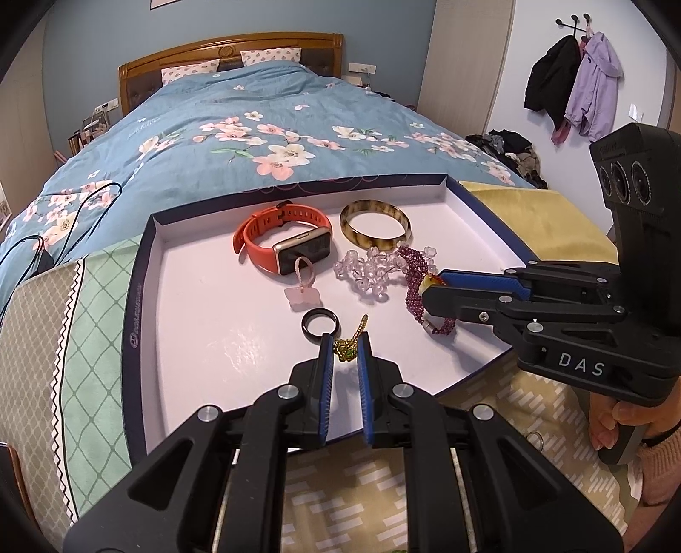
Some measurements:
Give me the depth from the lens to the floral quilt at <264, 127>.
60.4 centimeters

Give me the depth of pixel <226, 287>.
16.6 centimeters

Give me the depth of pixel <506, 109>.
131.8 centimeters

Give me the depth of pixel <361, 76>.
182.4 centimeters

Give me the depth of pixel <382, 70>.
182.5 centimeters

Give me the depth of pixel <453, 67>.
157.2 centimeters

